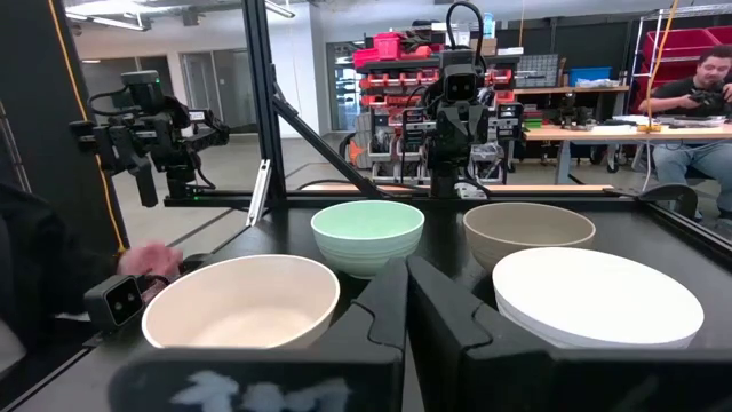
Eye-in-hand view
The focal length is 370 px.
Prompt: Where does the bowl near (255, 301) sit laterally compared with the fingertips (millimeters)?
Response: 135 mm to the left.

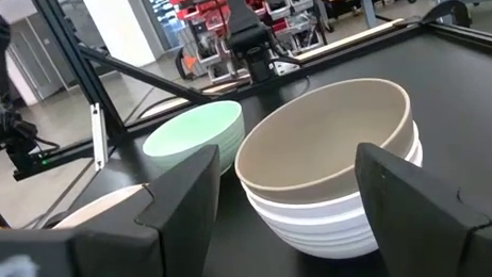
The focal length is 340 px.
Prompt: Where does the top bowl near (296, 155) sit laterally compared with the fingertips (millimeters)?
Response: 30 mm to the right.

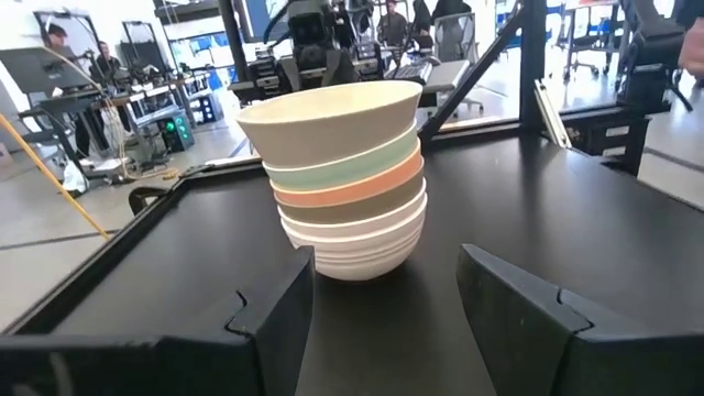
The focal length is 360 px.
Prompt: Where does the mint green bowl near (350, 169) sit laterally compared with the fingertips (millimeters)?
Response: 14 mm to the left.

